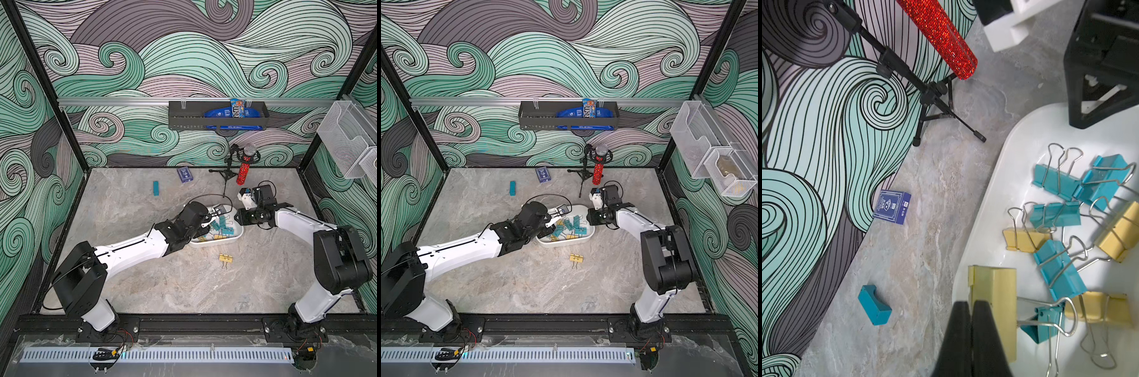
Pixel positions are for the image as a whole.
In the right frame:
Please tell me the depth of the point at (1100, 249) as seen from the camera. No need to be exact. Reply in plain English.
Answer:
The camera sees the point at (1100, 249) at a depth of 20 centimeters.
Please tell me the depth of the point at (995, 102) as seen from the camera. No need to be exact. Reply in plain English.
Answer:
The camera sees the point at (995, 102) at a depth of 37 centimeters.
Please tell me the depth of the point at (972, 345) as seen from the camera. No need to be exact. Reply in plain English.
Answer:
The camera sees the point at (972, 345) at a depth of 7 centimeters.
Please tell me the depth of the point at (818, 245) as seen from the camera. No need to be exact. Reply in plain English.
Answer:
The camera sees the point at (818, 245) at a depth of 50 centimeters.
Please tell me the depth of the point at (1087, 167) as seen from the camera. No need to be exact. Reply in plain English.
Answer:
The camera sees the point at (1087, 167) at a depth of 23 centimeters.
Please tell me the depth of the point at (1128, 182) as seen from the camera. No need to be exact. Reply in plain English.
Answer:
The camera sees the point at (1128, 182) at a depth of 20 centimeters.
